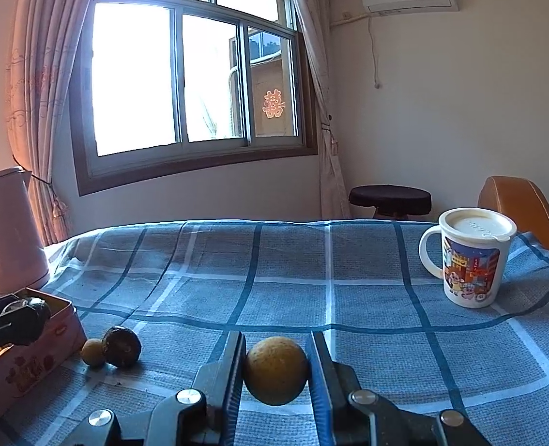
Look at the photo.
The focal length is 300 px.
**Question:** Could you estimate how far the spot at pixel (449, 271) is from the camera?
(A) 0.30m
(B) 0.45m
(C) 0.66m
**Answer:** A

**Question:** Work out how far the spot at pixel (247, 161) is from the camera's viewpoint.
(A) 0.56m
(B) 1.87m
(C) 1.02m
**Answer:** B

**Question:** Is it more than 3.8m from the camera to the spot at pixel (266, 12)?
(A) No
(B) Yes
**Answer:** A

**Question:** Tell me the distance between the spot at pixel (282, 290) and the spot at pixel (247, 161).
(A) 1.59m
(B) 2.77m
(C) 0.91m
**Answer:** A

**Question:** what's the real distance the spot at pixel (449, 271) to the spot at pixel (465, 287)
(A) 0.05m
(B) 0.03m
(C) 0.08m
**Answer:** B

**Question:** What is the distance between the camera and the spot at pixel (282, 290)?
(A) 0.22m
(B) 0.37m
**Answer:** B

